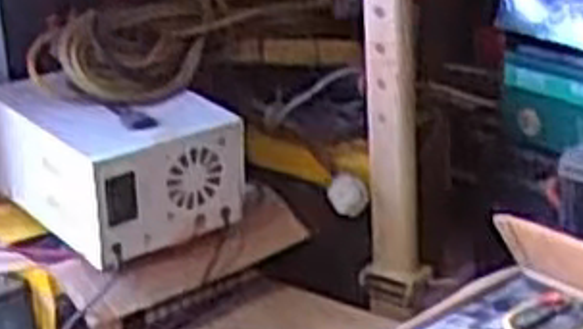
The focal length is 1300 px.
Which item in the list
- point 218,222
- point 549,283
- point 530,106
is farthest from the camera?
point 530,106

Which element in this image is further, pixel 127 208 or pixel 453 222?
pixel 453 222

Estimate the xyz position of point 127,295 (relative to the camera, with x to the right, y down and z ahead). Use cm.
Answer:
(-17.9, 14.3, 141.2)

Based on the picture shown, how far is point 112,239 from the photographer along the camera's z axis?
1369 millimetres

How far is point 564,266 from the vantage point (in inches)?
49.65

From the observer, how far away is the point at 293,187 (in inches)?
61.29

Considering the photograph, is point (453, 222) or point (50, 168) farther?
point (453, 222)

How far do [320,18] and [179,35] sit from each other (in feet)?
0.577

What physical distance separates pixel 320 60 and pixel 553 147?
1.030 feet

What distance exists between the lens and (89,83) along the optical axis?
1432 millimetres

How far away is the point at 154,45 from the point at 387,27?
0.287m

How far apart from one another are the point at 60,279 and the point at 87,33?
27.5cm

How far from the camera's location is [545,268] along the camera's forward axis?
1.291m

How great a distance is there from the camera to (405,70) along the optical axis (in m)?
1.411

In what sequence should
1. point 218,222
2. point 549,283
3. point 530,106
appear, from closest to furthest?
point 549,283 → point 218,222 → point 530,106

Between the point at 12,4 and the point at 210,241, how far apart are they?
0.345 m

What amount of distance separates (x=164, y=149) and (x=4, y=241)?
24.1 cm

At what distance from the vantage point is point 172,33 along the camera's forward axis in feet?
4.982

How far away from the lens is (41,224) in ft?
4.777

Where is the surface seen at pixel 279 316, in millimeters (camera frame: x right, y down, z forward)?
(-13, 173, 1474)

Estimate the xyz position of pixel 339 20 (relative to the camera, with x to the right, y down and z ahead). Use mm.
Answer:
(59, -177, 1590)

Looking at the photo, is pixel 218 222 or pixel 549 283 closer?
pixel 549 283

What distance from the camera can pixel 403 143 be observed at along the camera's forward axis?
4.705ft
